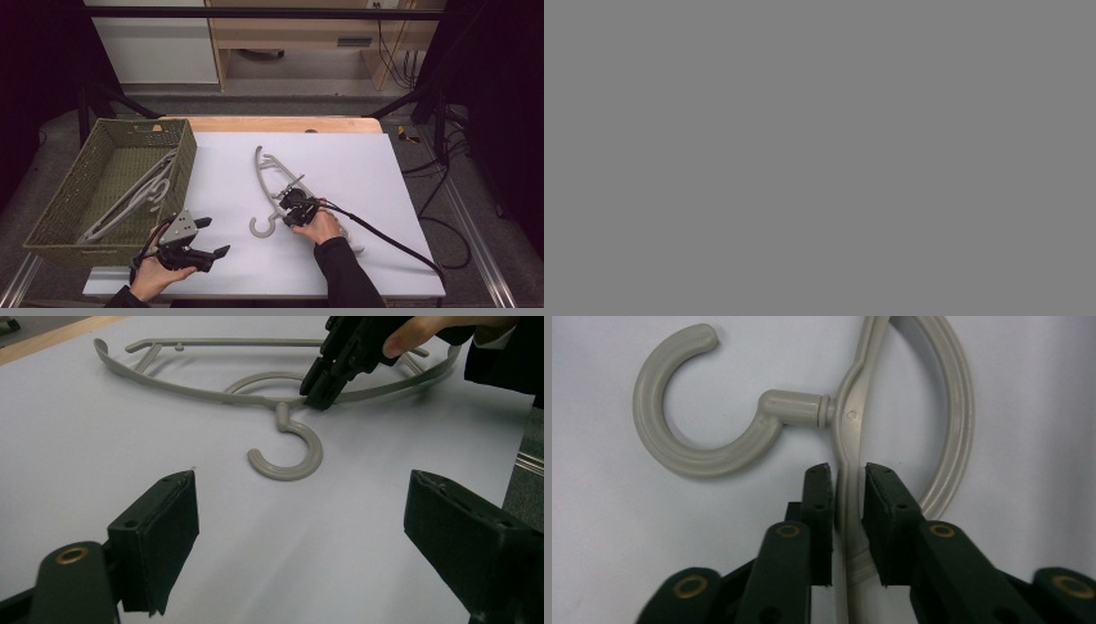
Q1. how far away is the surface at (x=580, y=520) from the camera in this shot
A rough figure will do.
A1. Approximately 112mm.

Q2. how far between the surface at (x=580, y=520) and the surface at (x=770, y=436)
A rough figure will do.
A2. About 88mm apart.

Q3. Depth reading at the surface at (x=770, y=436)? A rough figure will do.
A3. About 96mm from the camera.

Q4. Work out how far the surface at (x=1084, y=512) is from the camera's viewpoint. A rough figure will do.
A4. Approximately 110mm.

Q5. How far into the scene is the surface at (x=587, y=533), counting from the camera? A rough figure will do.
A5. It's about 111mm away.

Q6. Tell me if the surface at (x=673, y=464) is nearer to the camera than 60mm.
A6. no

